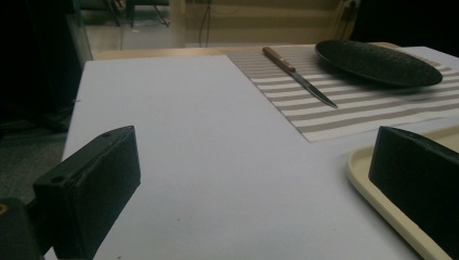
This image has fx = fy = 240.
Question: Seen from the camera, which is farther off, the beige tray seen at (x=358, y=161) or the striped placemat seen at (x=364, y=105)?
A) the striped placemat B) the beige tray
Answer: A) the striped placemat

